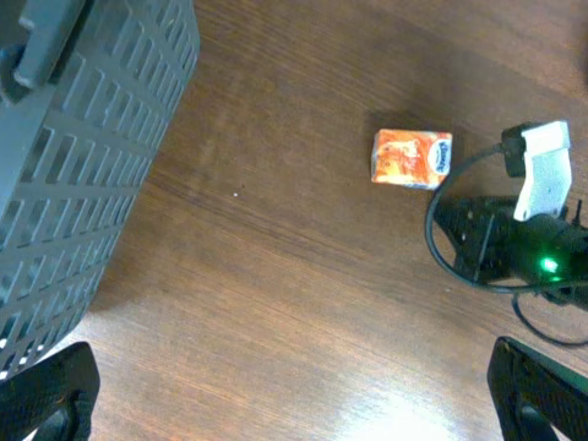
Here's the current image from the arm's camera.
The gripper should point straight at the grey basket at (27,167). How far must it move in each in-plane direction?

left: 124 mm; up: 15 mm

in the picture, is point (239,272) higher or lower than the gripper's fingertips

higher

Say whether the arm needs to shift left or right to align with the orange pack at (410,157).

right

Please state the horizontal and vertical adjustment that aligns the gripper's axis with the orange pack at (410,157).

right: 114 mm; down: 44 mm

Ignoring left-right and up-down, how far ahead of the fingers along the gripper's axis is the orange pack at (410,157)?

roughly 313 mm

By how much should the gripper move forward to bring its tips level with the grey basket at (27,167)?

roughly 104 mm

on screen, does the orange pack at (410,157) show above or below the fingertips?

above

